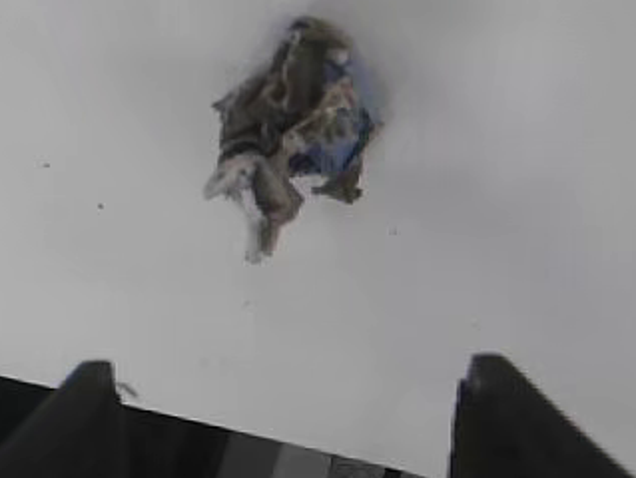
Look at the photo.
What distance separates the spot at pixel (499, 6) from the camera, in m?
0.192 m
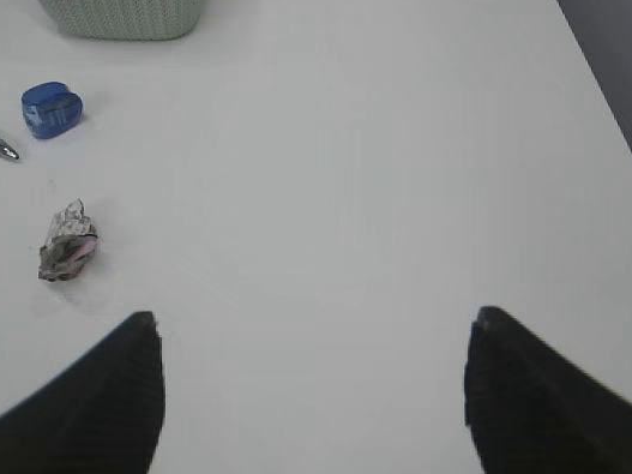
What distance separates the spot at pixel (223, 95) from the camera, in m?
0.478 m
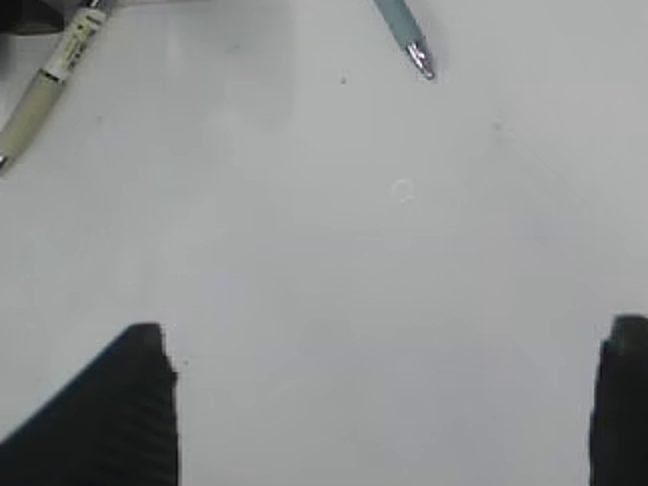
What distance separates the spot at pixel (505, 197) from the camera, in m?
0.400 m
